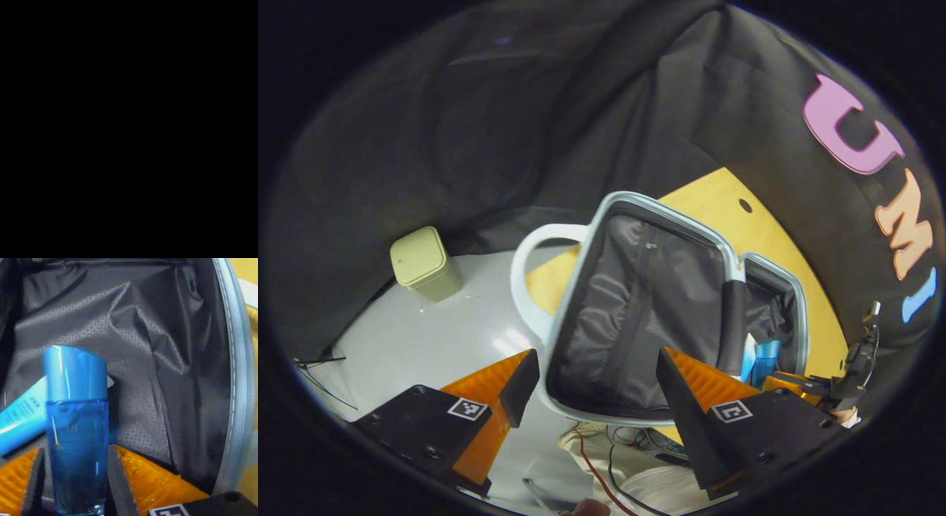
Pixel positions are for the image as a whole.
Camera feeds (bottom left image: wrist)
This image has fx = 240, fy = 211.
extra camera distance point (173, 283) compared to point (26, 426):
4.6 centimetres
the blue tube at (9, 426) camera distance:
15.2 centimetres
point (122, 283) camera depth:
20.9 centimetres
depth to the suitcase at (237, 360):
12.1 centimetres
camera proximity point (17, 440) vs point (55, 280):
point (17, 440)
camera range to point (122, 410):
18.2 centimetres
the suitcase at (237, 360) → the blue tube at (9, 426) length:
15.4 centimetres
